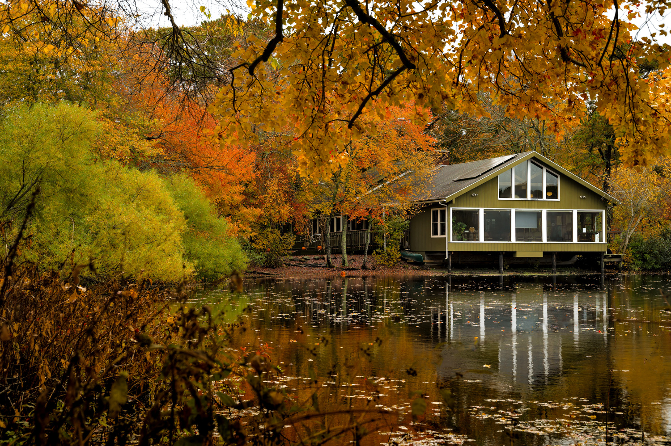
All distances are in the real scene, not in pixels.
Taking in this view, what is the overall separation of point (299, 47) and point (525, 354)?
239 inches

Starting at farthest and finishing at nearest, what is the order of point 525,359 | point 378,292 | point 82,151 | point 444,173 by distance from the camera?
point 444,173 > point 378,292 > point 82,151 > point 525,359

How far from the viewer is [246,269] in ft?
103

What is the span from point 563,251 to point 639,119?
3215 centimetres

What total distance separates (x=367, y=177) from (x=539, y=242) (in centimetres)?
1096

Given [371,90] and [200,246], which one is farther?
[200,246]

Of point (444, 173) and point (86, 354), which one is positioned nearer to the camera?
point (86, 354)

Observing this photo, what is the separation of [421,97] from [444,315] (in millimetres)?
8879

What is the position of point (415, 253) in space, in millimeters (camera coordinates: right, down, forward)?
(4936, 1866, 38188)

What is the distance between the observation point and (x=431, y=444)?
5.37 metres

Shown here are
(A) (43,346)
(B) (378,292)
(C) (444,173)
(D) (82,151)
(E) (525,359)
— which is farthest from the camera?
(C) (444,173)

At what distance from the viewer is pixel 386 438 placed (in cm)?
564

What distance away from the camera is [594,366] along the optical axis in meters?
8.79

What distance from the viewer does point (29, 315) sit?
16.3 ft

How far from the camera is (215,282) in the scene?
25.3 m

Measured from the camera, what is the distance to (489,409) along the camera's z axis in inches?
256

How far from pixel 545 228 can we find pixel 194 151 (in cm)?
2147

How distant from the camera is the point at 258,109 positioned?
24.6 feet

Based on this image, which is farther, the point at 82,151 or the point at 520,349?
the point at 82,151

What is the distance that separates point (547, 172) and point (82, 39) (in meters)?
32.7

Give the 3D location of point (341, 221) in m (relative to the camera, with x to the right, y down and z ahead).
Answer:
(0.41, -0.11, 42.41)

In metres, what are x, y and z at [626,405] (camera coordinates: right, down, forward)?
(3.12, 1.96, 6.64)

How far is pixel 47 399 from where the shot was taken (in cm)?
459
